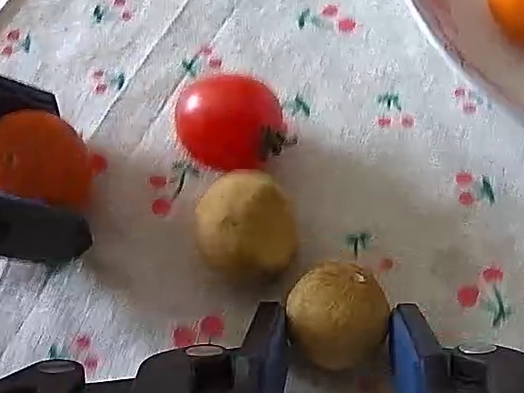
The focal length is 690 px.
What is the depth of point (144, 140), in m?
0.200
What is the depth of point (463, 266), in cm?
18.2
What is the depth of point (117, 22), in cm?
22.2
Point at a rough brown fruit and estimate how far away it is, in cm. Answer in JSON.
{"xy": [338, 315], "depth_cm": 13.7}
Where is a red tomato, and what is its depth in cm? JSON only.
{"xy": [229, 120], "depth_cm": 18.0}
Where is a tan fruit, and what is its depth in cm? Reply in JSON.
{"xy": [246, 220], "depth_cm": 16.5}
